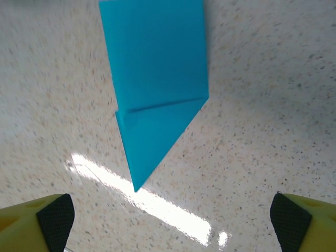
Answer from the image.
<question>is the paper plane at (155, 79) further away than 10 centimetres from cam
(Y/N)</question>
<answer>Y</answer>
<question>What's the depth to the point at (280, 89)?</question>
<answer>Roughly 21.5 centimetres.</answer>
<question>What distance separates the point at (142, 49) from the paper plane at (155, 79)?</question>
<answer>Roughly 3.1 centimetres in a straight line.</answer>
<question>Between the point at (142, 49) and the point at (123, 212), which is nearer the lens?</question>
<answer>The point at (142, 49) sits closer.</answer>
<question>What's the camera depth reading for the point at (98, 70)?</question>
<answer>24.2 centimetres.</answer>
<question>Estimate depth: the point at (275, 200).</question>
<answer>Close to 9.0 centimetres.</answer>
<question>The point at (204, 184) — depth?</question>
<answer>22.9 centimetres or so.</answer>
